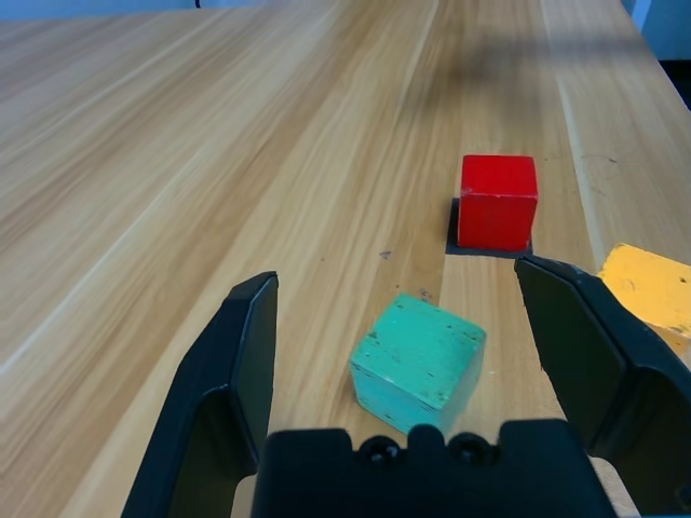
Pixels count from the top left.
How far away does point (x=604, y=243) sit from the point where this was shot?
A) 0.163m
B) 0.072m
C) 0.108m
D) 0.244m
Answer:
D
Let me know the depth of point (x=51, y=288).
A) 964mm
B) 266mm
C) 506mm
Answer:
B
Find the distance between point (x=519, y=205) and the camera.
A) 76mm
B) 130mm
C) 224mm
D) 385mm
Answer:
C
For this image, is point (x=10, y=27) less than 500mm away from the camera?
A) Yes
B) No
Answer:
B
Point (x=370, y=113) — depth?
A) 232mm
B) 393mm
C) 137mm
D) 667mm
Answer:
B
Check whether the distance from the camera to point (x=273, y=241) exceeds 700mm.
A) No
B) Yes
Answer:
A
